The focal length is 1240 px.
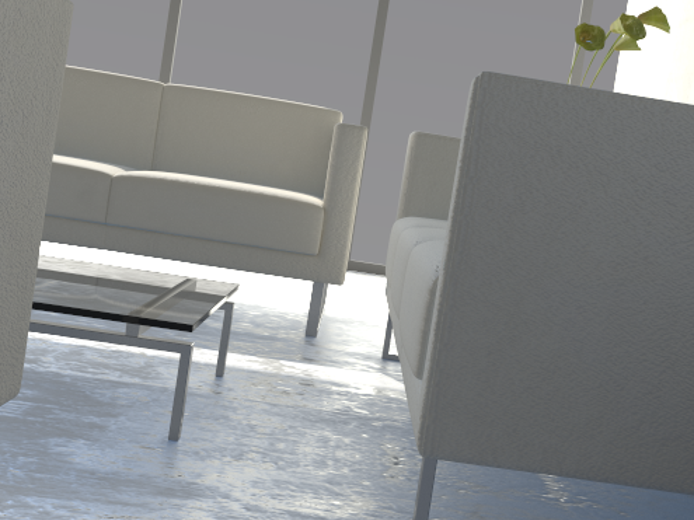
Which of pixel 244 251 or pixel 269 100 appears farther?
pixel 269 100

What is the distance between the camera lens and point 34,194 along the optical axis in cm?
132

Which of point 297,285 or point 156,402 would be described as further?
point 297,285

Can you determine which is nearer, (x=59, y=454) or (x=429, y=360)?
(x=429, y=360)

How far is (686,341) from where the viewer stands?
1.38 m

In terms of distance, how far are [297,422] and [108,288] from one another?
1.35 ft

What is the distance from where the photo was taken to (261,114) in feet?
13.0

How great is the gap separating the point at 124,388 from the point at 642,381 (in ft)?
3.96

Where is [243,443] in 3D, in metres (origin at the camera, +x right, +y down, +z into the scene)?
(-0.17, 0.30, 2.02)

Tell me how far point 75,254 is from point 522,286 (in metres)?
3.60

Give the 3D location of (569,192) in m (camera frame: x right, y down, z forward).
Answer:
(0.25, -0.08, 1.37)

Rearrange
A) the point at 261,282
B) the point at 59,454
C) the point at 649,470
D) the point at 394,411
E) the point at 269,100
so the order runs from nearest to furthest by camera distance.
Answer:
the point at 649,470, the point at 59,454, the point at 394,411, the point at 269,100, the point at 261,282

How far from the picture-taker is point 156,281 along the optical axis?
2.47m

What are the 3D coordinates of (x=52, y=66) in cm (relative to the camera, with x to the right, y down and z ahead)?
(-30, -20, 132)

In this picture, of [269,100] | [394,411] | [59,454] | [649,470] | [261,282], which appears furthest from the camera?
[261,282]

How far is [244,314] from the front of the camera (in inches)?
145

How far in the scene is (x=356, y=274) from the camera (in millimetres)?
5851

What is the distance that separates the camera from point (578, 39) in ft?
10.5

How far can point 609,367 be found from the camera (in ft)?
4.55

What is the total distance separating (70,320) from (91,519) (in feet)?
5.33

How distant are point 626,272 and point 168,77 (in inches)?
187

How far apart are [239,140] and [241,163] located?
2.8 inches

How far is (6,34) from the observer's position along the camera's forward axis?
1.14m
